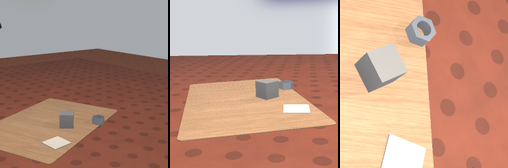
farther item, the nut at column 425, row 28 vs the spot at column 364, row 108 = the nut at column 425, row 28
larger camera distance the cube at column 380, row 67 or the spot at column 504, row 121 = the spot at column 504, row 121
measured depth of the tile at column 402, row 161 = 0.410 m
